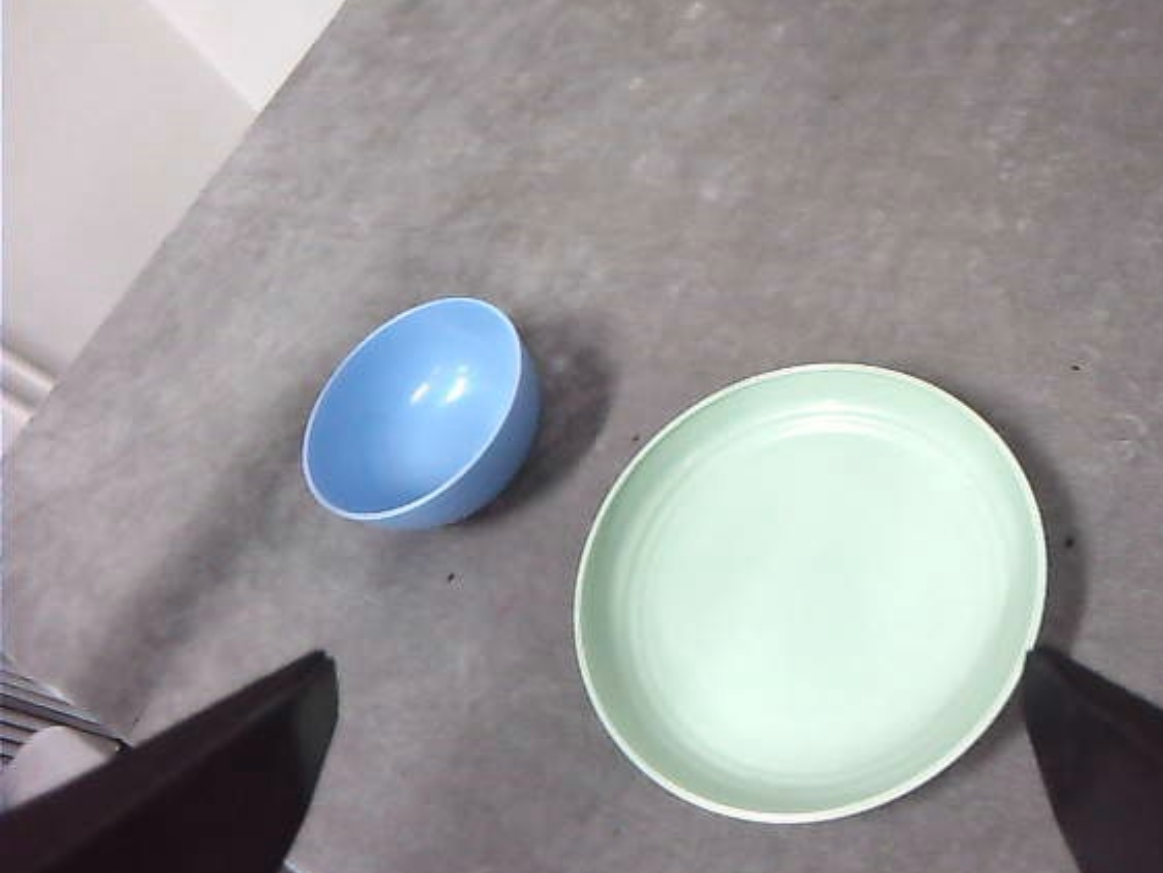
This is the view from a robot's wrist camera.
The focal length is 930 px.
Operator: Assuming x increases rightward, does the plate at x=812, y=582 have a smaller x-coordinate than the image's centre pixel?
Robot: no
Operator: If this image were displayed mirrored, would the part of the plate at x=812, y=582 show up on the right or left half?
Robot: left
